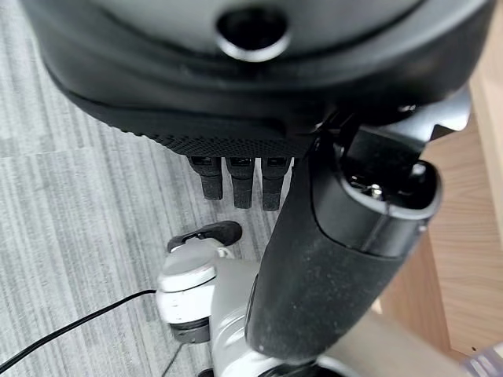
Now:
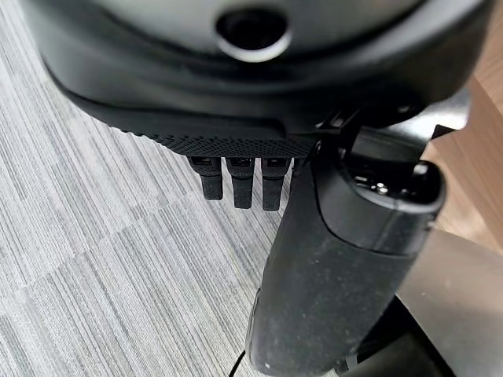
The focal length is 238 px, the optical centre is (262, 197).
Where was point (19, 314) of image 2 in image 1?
out of view
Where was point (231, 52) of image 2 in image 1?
moved
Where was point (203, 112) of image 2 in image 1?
on the gripper
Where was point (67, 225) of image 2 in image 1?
out of view
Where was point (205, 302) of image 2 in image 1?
[64, 282]
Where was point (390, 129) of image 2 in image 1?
on the gripper
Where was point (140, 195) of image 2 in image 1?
[16, 131]
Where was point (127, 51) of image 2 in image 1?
on the gripper
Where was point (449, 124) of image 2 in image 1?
on the gripper
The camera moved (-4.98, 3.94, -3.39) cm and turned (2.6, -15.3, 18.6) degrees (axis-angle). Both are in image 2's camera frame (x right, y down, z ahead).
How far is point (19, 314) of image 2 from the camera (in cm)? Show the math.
Match in image 1: out of view, so can't triangulate
Depth ≈ 61.9 cm
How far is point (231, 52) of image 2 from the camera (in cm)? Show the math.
Match in image 1: it moved, so can't triangulate
Depth ≈ 4.8 cm
